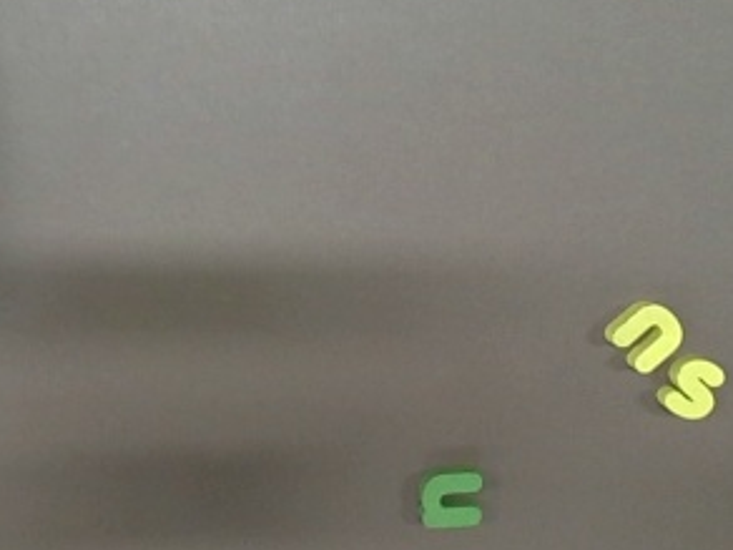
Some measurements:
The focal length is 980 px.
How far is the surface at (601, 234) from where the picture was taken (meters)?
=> 0.398 m.
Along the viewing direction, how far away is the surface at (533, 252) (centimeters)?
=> Its depth is about 39.4 cm.
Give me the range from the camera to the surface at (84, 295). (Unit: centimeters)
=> Its depth is about 36.2 cm.
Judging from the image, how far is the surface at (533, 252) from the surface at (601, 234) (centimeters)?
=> Around 2.7 cm, point to point.
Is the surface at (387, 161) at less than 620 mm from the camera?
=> yes
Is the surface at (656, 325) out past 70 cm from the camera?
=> no
